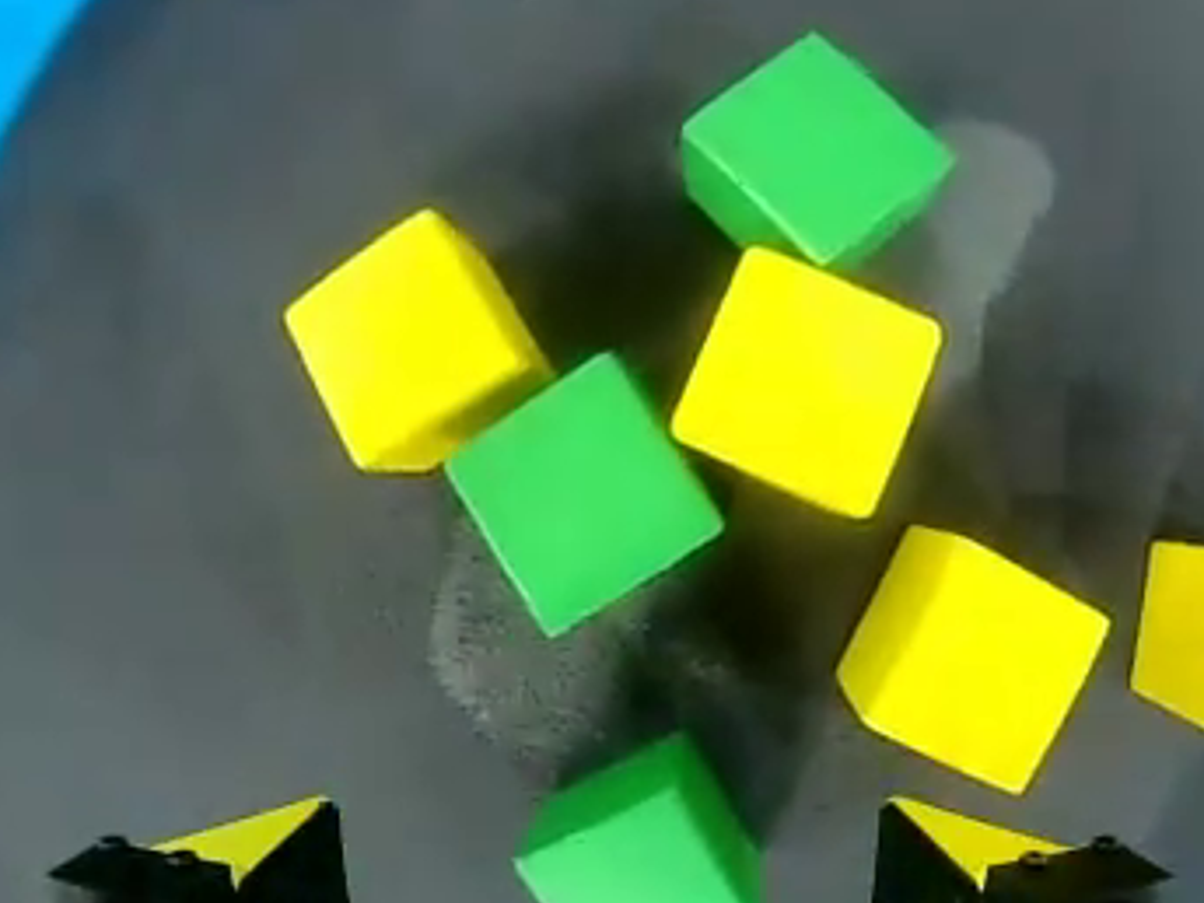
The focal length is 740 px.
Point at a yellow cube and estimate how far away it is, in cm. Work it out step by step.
Location: (810, 376)
Edges: (709, 340), (908, 426)
Size in the image = √((908 - 709)² + (426 - 340)²) = 217 px
True size ≈ 2.8 cm
Depth = focal length · true size / size in the image = 740 · 2.8 / 217 = 9.5 cm
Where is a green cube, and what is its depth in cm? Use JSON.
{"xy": [810, 166], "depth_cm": 9.1}
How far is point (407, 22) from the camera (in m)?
0.12
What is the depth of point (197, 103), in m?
0.13
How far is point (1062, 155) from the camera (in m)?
0.11
